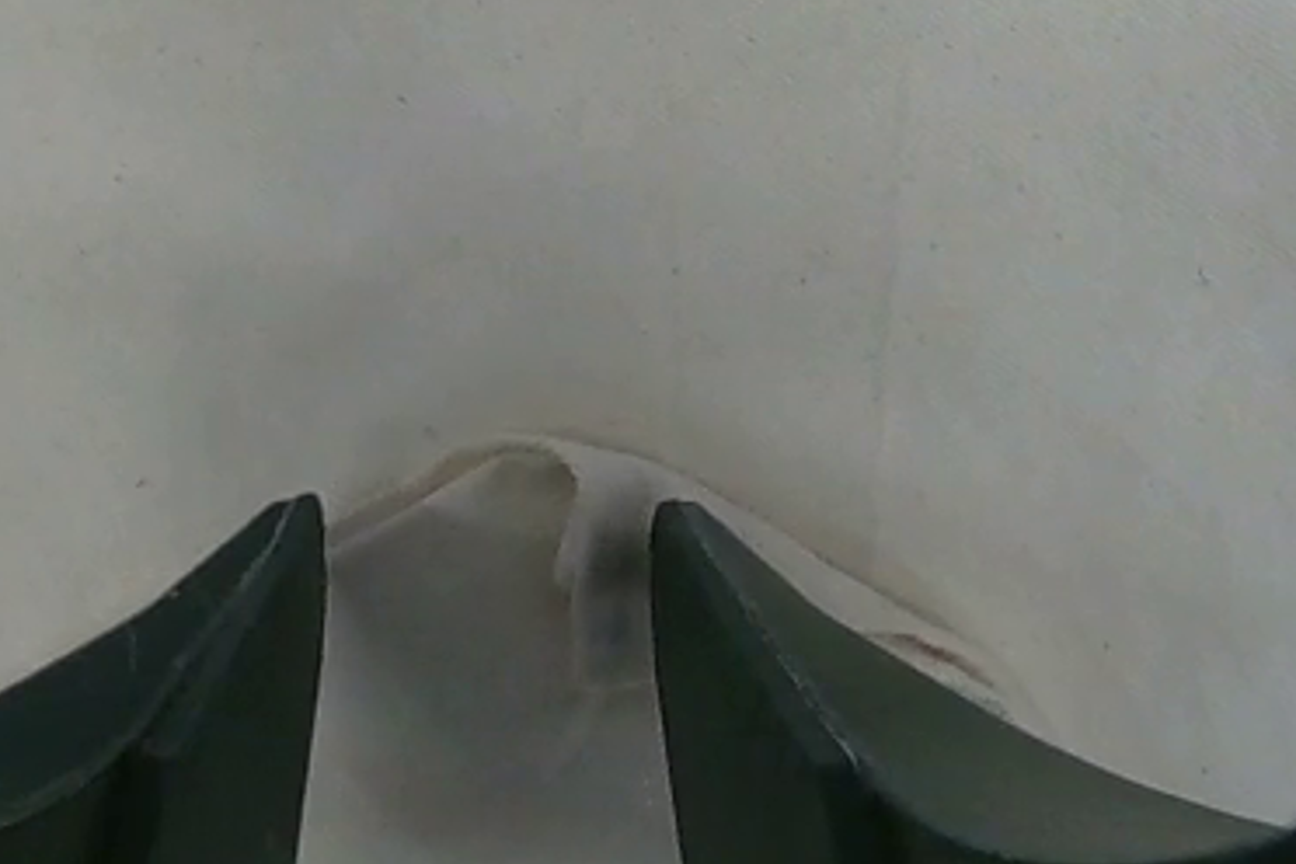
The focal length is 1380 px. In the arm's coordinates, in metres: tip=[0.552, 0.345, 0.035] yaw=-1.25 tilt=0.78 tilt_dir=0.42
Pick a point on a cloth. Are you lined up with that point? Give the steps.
Cloth: pixel (64, 36)
Spot straight below the gripper: (490, 523)
Error right in the image ≈ -0.047 m
Error up in the image ≈ 0.055 m
Image right, in the arm's axes = (cos(yaw), sin(yaw)) = (cos(-1.25), sin(-1.25)) = (0.315, -0.949)
Image up, in the arm's axes = (-sin(yaw), cos(yaw)) = (0.949, 0.315)
Move = error right × image right + error up × image up = -0.047 × (0.315, -0.949) + 0.055 × (0.949, 0.315) = (0.037, 0.062) m
Goal = tip + move = (0.552, 0.345) + (0.037, 0.062) = (0.589, 0.407) m
Distance to move = √(0.037² + 0.062²) = 0.072 m
Lined up (within 0.02 m)? 0.072 ≥ 0.02, so no
